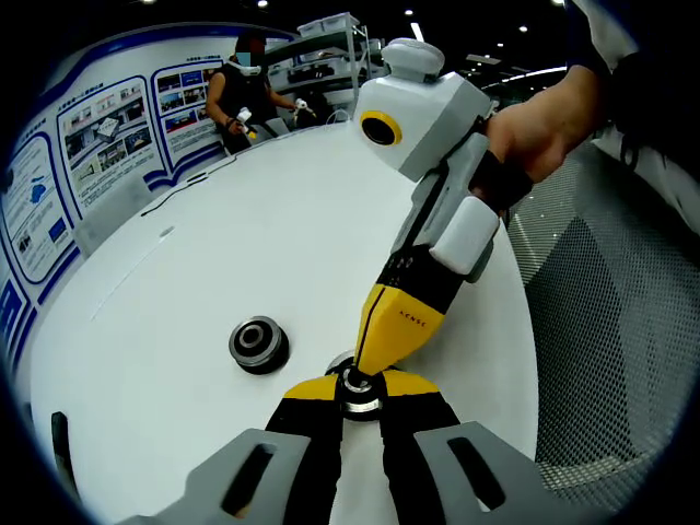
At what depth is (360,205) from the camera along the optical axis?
33.0cm

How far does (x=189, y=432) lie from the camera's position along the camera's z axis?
0.105 meters

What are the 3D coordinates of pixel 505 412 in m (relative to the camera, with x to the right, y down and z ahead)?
(0.097, 0.093, 0.104)

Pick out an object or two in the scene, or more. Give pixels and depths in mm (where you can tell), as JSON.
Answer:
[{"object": "person", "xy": [246, 89]}, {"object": "small metal wheel", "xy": [360, 389], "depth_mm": 120}]

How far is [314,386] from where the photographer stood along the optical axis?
92 mm

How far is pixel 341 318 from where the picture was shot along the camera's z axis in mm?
181

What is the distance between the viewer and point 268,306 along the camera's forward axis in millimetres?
198

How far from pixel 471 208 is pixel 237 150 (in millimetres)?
1605

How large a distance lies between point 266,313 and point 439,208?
163mm

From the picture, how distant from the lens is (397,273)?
4.29 inches

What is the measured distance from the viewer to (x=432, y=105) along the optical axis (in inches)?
3.51

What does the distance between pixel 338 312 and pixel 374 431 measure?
0.325 ft

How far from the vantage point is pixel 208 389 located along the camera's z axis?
0.442ft

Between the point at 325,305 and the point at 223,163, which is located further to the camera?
the point at 223,163

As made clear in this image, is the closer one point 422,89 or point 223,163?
point 422,89

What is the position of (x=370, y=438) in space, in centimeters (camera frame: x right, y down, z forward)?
(0.9, 10.0, 11.0)

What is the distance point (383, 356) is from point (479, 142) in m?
0.113

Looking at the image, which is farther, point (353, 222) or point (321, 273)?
point (353, 222)
